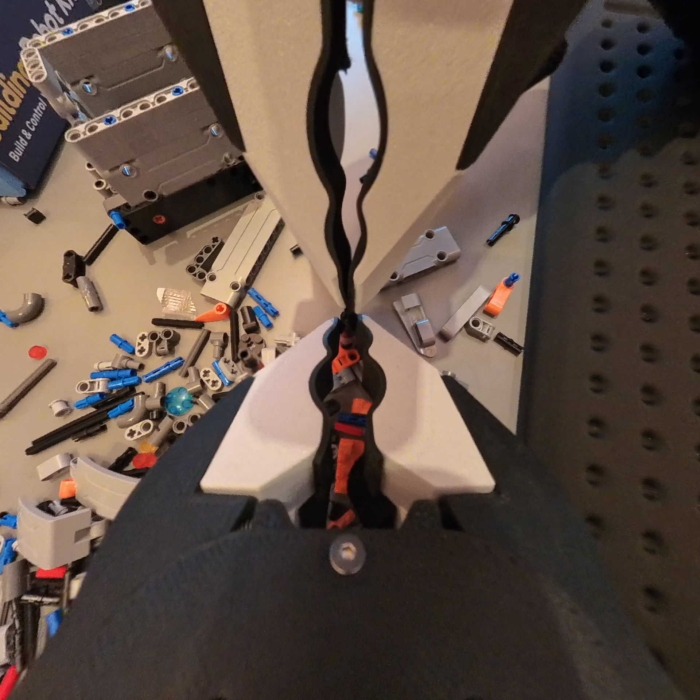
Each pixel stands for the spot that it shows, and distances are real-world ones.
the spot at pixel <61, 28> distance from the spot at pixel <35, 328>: 15.9 cm.
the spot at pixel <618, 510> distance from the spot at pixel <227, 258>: 24.0 cm.
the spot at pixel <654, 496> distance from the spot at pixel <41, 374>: 32.4 cm.
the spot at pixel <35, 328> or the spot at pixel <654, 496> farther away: The spot at pixel <35, 328>.
